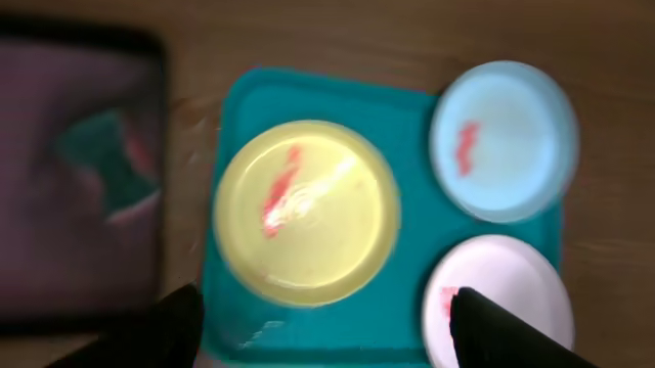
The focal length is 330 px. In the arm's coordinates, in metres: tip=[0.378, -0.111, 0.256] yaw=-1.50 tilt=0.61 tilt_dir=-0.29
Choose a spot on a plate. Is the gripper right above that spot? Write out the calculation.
Plate: pixel (308, 205)
Where the gripper would land: (266, 242)
Offset right in the image: about 0.043 m
Offset up in the image: about 0.039 m
Image right, in the arm's axes = (cos(yaw), sin(yaw)) = (cos(-1.50), sin(-1.50)) = (0.071, -0.997)
Image up, in the arm's axes = (-sin(yaw), cos(yaw)) = (0.997, 0.071)
Move = offset right * image right + offset up * image up = 0.043 * (0.071, -0.997) + 0.039 * (0.997, 0.071) = (0.042, -0.040) m
Target = tip + move = (0.378, -0.111) + (0.042, -0.040) = (0.420, -0.151) m
Length of the move = sqrt(0.042^2 + (-0.040)^2) = 0.058 m
Lined up (within 0.02 m)? 0.058 >= 0.02, so no
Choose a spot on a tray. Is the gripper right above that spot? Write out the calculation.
Tray: pixel (360, 331)
Where the gripper would land: (266, 242)
Offset right in the image: about 0.103 m
Offset up in the image: about -0.097 m
Image right, in the arm's axes = (cos(yaw), sin(yaw)) = (cos(-1.50), sin(-1.50)) = (0.071, -0.997)
Image up, in the arm's axes = (-sin(yaw), cos(yaw)) = (0.997, 0.071)
Move = offset right * image right + offset up * image up = 0.103 * (0.071, -0.997) + (-0.097) * (0.997, 0.071) = (-0.089, -0.110) m
Target = tip + move = (0.378, -0.111) + (-0.089, -0.110) = (0.289, -0.221) m
Length of the move = sqrt((-0.089)^2 + (-0.110)^2) = 0.141 m
Lined up (within 0.02 m)? 0.141 >= 0.02, so no
